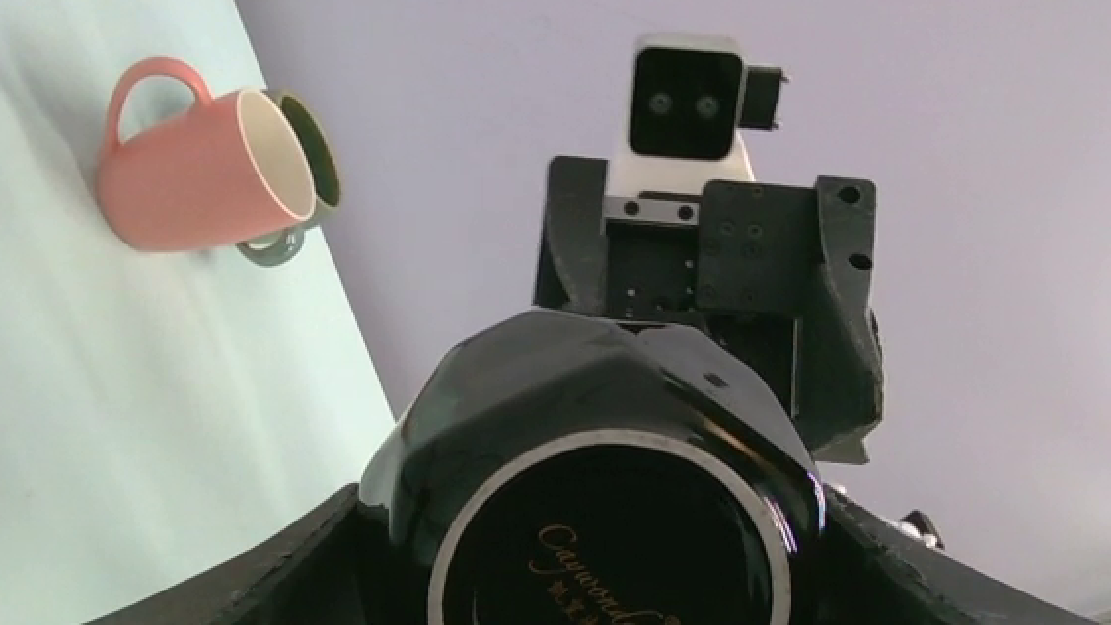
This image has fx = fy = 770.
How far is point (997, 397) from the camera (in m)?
0.848
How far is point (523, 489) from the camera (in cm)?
10.0
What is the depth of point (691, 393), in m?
0.105
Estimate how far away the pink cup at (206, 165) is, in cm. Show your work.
Physical size ≈ 9.6 cm
Edges: (206, 83), (206, 249)
Size in pixels = 249 - 83 = 166 px
Depth = focal length * physical size / size in pixels = 770 * 9.6 / 166 = 44.5 cm
